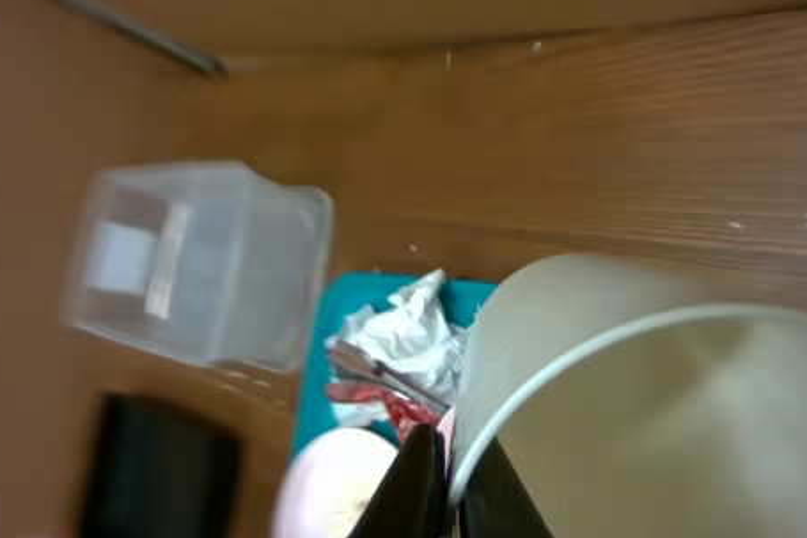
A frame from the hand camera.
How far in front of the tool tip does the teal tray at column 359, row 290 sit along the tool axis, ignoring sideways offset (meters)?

0.389

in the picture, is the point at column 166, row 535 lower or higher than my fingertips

lower

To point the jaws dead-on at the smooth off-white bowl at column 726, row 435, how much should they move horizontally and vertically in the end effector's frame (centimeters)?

right by 6.3; down by 2.3

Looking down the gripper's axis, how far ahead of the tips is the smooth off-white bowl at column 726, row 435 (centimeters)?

3.0

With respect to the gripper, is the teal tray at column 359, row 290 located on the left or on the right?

left

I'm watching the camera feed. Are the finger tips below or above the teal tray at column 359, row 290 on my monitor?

below

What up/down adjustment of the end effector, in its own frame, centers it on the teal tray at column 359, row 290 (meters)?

down by 0.184

